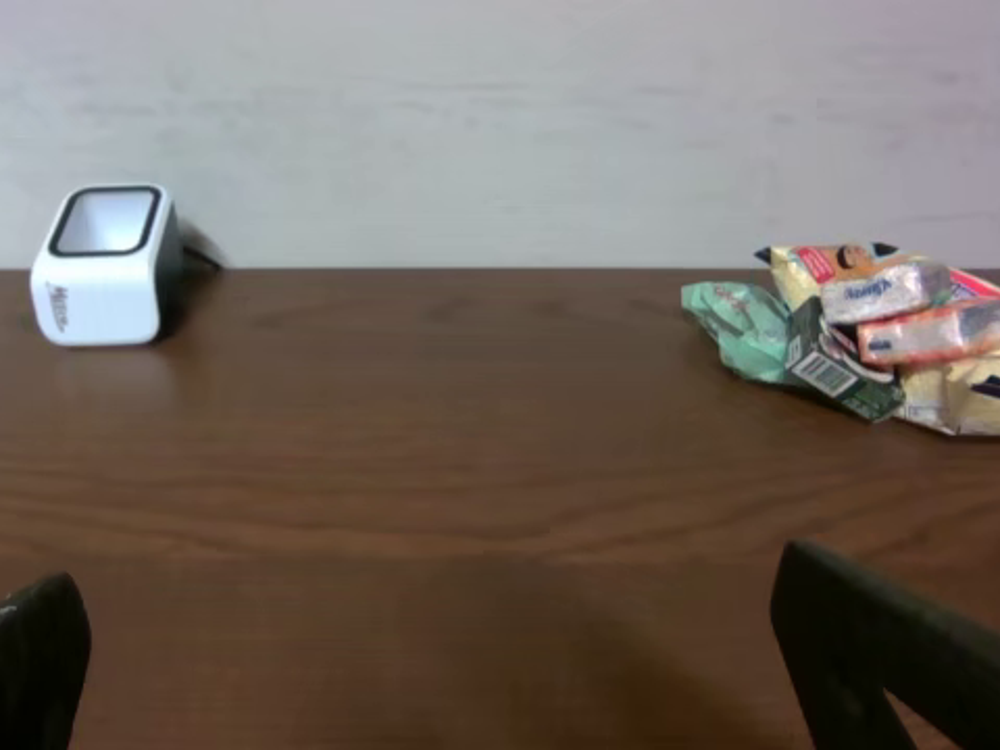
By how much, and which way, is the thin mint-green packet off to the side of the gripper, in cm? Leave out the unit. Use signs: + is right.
22.6

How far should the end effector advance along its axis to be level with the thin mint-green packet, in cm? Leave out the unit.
36.9

